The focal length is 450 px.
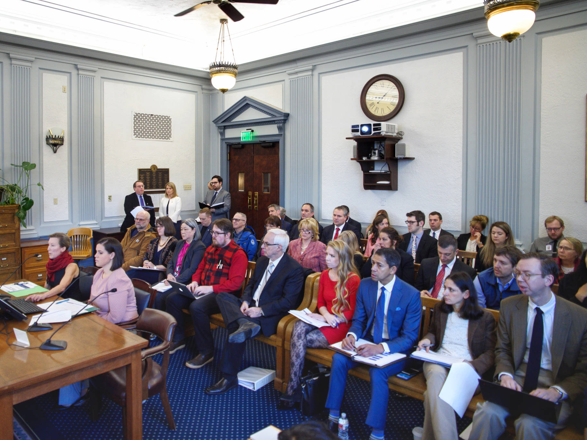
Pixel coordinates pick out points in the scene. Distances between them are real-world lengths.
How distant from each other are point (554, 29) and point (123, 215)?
7.12 metres

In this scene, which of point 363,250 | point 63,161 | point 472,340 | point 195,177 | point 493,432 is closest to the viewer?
point 493,432

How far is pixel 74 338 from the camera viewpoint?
8.93 feet

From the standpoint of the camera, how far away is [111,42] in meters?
7.83

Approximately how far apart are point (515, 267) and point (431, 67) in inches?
152

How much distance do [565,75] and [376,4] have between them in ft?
9.09

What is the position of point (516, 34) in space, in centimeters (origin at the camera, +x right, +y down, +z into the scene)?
(195, -162, 398)

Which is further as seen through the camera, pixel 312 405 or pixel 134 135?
pixel 134 135

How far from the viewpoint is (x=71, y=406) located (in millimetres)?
3354

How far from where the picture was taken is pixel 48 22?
23.2ft

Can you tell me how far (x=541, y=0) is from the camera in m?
5.13

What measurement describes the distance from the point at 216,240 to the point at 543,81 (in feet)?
13.7

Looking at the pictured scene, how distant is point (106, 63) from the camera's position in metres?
7.82

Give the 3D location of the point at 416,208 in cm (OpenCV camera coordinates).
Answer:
(174, -17, 642)

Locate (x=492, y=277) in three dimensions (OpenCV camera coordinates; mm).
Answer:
(1623, 467, 3697)

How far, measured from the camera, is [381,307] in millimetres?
3246

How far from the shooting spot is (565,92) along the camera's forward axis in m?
5.15

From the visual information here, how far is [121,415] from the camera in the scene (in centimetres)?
329

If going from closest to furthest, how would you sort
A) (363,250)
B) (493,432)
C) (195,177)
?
(493,432), (363,250), (195,177)

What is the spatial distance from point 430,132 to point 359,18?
214cm

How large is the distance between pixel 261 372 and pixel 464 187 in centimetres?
369

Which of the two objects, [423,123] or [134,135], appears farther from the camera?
[134,135]
